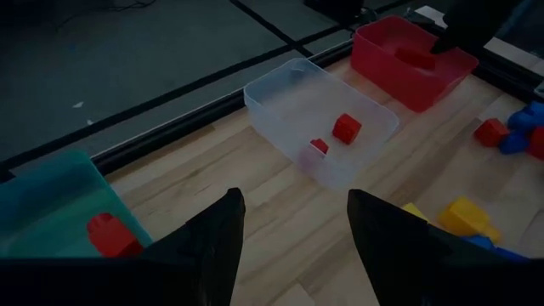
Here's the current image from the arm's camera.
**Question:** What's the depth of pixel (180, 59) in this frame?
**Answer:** About 1878 mm

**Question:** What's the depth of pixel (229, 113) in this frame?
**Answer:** About 432 mm

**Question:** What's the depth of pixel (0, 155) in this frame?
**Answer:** About 1347 mm

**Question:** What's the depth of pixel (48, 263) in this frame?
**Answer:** About 34 mm

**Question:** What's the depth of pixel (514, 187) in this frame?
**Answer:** About 386 mm

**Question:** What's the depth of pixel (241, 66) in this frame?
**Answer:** About 1869 mm

